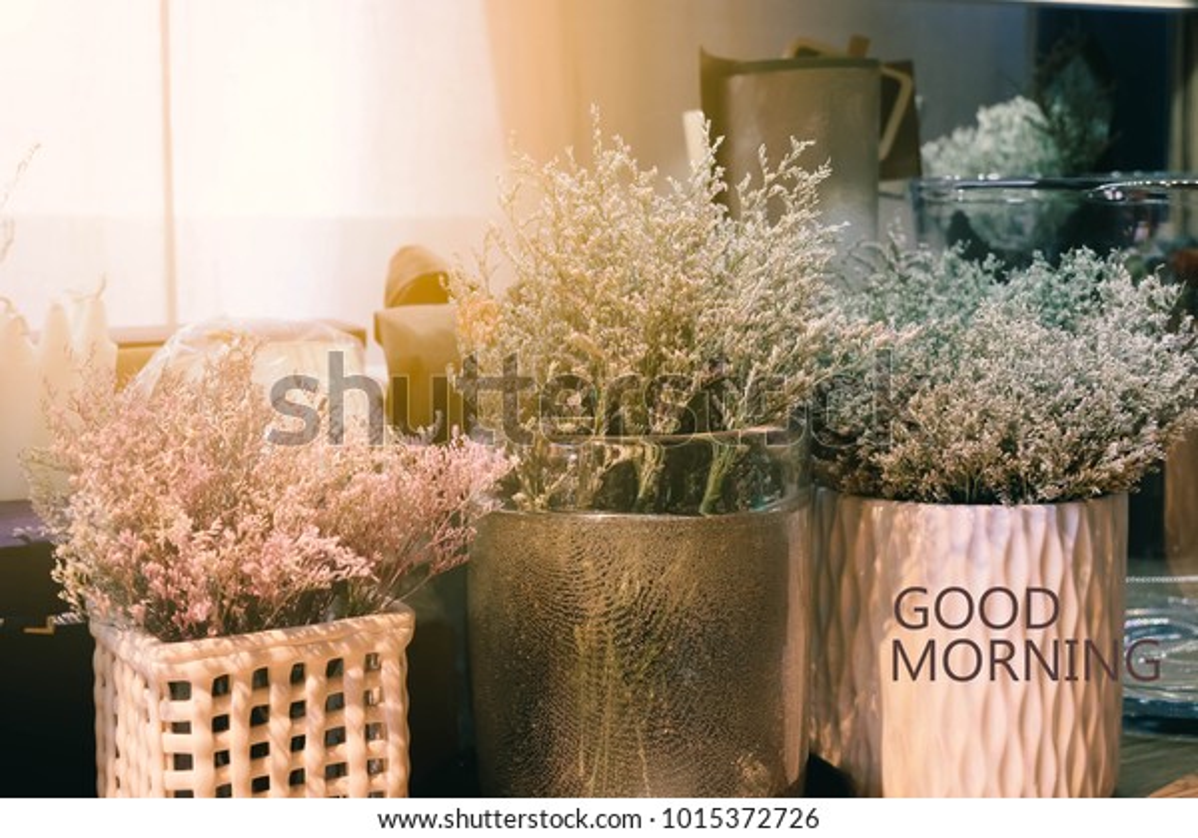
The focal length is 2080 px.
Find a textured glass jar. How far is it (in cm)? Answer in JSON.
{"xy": [639, 653], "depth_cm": 91.6}
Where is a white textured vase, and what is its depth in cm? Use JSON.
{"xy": [955, 699], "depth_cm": 96.8}
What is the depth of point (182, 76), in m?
1.062
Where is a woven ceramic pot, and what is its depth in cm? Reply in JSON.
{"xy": [256, 711], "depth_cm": 89.8}
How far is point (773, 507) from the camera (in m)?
0.936
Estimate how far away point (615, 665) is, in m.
0.919
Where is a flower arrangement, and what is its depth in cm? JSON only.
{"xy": [242, 507], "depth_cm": 88.6}
